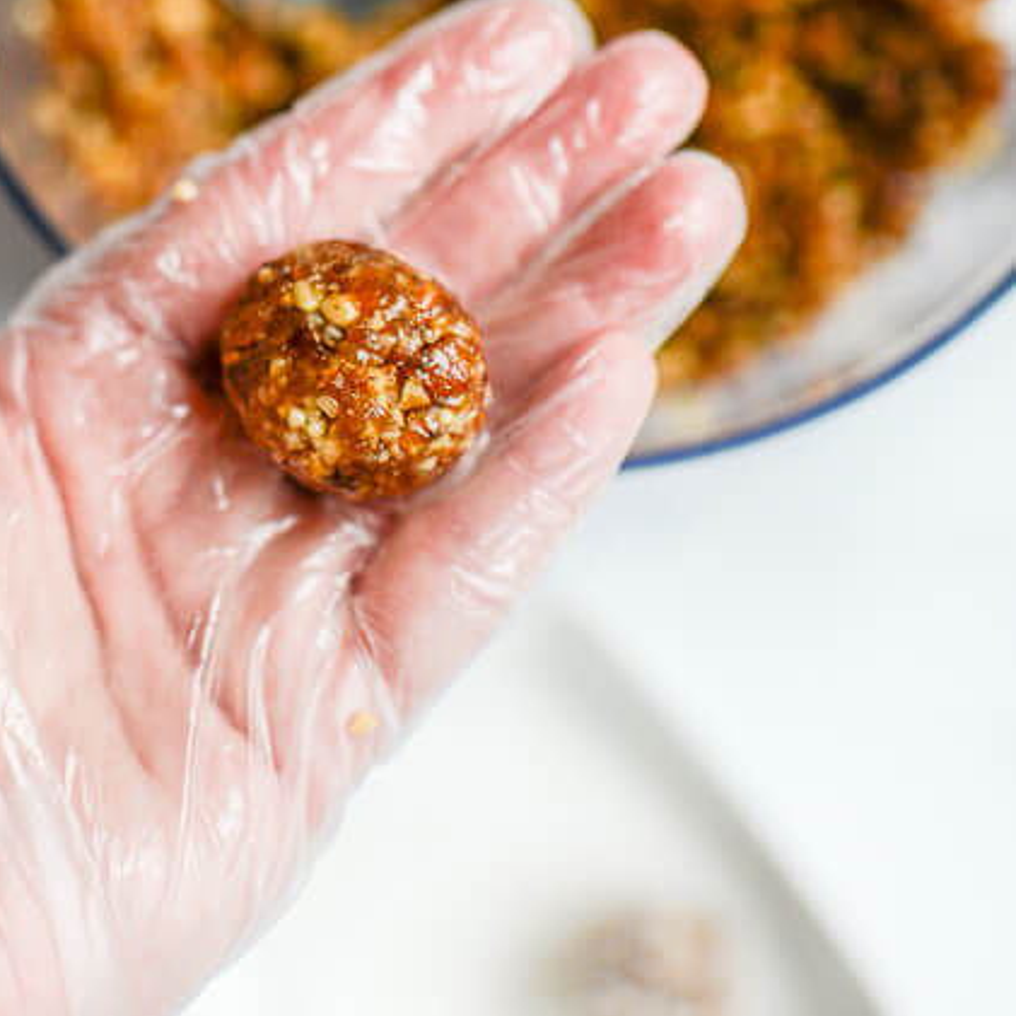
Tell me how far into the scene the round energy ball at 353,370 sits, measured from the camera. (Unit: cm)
It's 40.7 cm away.

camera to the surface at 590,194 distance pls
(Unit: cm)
Close to 45.3 cm.

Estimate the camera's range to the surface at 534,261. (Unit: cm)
45.3 cm, roughly.

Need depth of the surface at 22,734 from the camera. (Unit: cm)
The depth is 41.5 cm.

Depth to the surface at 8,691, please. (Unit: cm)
It's about 41.8 cm away.

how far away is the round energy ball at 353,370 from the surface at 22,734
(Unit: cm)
Straight line: 6.6 cm.

